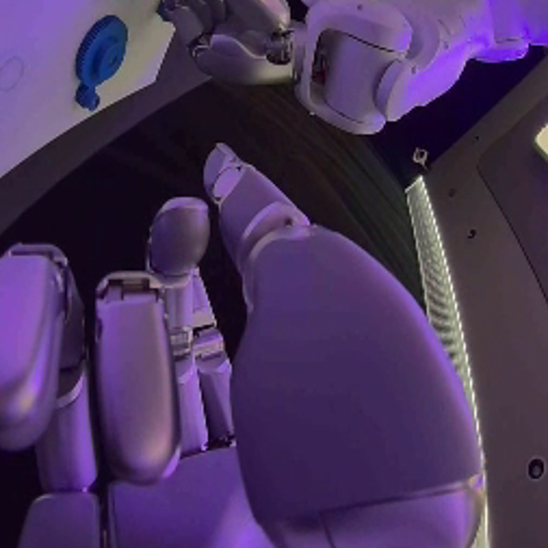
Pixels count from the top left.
Is the surface at (289, 154) more distant from the camera than 70 centimetres? Return a boolean.
Answer: True
Let me check the distance from the surface at (295, 161) to the surface at (425, 232). (in cm) Round it. Digits only.
Answer: 139
depth of the surface at (449, 297)
(in cm) Round it. Digits only.
Answer: 181
For this image, determine the depth of the surface at (468, 382). (in cm) Round it. Digits only.
Answer: 139
Length of the straight line joining the surface at (7, 137) and the surface at (100, 16)? (in cm) Round it. Digits only.
Answer: 12
Order the surface at (295, 161) and the surface at (425, 232) by distance to the camera: which is closest?
Answer: surface at (295, 161)
Now find how far the surface at (289, 154) is from the surface at (449, 297). (in cm) Round it. Digits only.
Answer: 132
